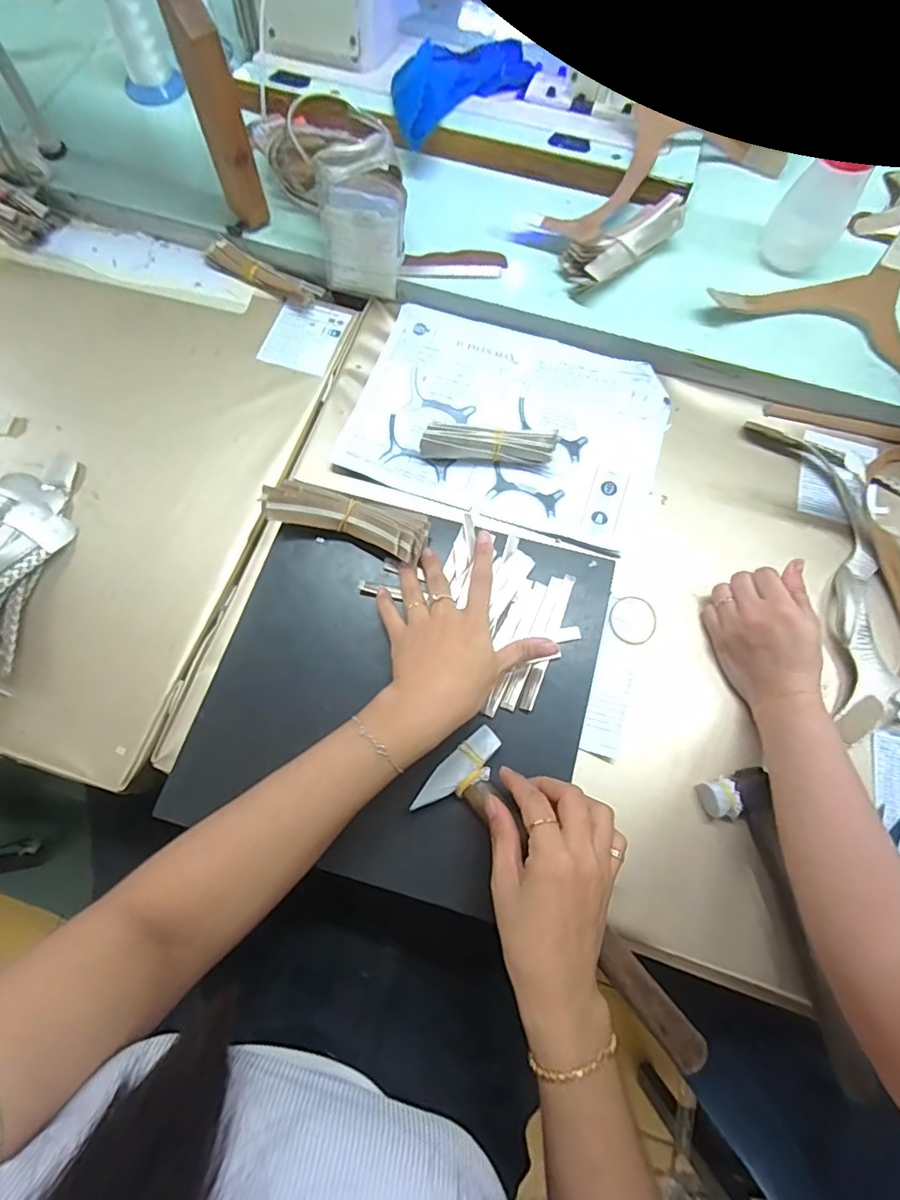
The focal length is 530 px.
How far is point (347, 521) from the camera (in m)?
0.447
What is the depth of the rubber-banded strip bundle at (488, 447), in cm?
52.1
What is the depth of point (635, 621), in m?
0.477
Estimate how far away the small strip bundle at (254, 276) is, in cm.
58.3
